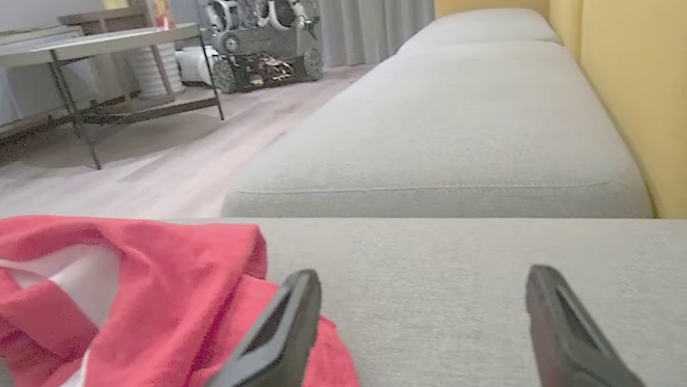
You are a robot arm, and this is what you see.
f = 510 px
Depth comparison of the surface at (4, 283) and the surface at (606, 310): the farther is the surface at (4, 283).
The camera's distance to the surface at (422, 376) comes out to 244 mm.
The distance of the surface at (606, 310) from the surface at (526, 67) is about 900 mm.
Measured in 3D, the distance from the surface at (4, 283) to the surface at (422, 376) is 240 mm.
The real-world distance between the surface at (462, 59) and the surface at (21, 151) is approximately 2368 mm.
